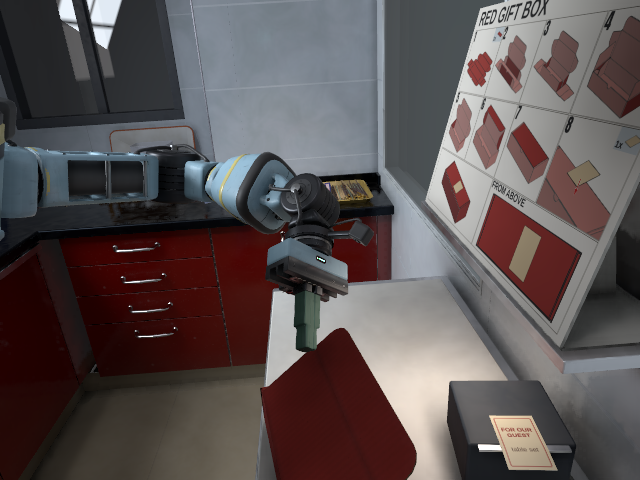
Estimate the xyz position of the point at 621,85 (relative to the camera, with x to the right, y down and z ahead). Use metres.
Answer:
(0.239, -0.123, 0.354)

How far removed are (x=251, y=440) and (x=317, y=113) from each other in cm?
131.5

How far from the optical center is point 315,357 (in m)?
0.604

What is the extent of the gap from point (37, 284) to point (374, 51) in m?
1.556

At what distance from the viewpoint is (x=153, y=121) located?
6.774 feet

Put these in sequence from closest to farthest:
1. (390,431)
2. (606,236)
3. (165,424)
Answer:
1. (606,236)
2. (390,431)
3. (165,424)

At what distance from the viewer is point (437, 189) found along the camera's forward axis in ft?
2.353

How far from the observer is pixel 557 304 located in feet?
1.277

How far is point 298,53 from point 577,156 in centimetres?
154.8

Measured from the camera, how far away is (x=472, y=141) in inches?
24.16

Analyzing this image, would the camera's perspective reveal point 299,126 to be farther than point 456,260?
Yes

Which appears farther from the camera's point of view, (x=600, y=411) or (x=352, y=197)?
(x=352, y=197)

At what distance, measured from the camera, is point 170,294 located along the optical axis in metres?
1.791

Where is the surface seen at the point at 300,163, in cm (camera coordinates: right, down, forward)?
(-8.4, -33.0, 192.3)

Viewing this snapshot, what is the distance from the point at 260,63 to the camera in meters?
1.764

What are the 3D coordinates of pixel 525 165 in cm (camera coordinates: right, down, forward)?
(21.8, -7.9, 47.3)

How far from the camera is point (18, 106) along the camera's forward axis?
200.5cm

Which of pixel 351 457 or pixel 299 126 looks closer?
pixel 351 457

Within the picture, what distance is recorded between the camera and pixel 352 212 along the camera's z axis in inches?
64.84

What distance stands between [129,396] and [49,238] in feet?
2.549

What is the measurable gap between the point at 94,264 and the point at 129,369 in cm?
50.3

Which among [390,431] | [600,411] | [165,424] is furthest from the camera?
[165,424]

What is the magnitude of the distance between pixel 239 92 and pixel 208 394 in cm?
128.1
